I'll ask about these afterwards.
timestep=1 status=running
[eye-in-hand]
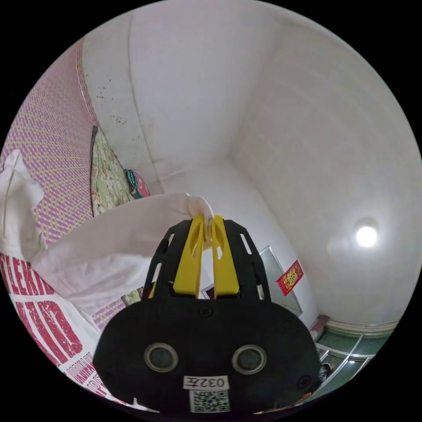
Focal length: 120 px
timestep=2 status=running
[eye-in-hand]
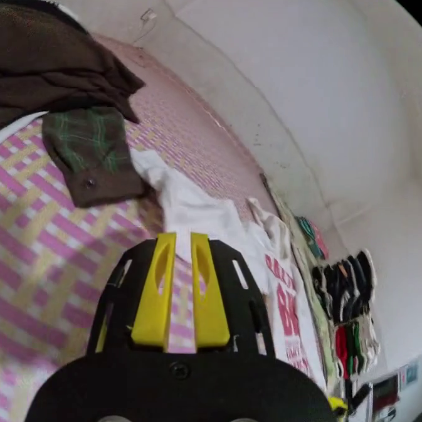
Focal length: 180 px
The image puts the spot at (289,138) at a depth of 1.70 m.
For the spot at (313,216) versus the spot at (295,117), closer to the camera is the spot at (295,117).
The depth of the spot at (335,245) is 2.09 m.
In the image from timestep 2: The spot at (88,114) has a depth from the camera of 0.25 m.
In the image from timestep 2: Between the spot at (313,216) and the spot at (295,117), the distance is 1.29 m.
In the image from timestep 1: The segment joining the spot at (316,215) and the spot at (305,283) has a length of 1.69 m.
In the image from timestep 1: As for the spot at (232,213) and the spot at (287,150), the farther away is the spot at (232,213).
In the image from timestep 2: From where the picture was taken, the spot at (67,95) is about 0.20 m away.
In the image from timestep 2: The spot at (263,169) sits 1.94 m from the camera.
